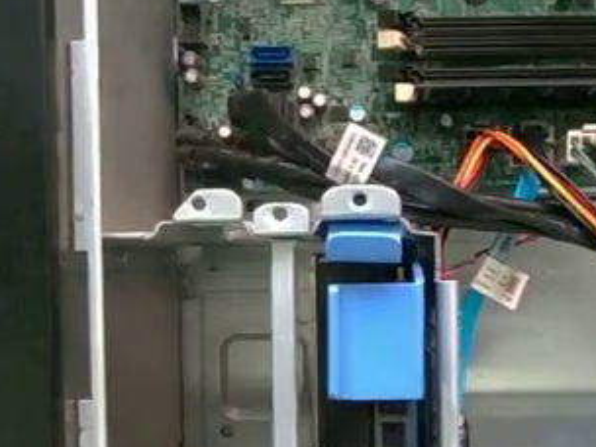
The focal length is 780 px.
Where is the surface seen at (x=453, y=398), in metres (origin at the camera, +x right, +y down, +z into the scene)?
(0.037, 0.042, 0.180)

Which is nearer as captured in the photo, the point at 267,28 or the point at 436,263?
the point at 436,263

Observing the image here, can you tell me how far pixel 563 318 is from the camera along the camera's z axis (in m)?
0.32

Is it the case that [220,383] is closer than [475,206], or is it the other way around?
[475,206]

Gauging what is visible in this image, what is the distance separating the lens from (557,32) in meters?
0.30

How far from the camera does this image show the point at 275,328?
0.572 ft

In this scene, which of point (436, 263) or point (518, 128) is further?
point (518, 128)

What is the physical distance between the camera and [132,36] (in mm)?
260

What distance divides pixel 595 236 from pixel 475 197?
0.147ft

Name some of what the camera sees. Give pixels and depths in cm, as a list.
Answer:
- disk (375, 336): 17.0 cm

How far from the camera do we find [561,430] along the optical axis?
31.6cm

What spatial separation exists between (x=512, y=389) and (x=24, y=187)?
8.94 inches

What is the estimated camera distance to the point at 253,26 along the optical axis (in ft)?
1.05

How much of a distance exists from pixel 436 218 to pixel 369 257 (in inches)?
3.54

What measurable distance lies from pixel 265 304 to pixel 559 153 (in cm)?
13.4

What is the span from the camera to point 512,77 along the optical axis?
298 millimetres

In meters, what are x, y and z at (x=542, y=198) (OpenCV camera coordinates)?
(0.085, -0.009, 0.264)

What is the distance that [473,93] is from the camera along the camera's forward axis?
29.2cm
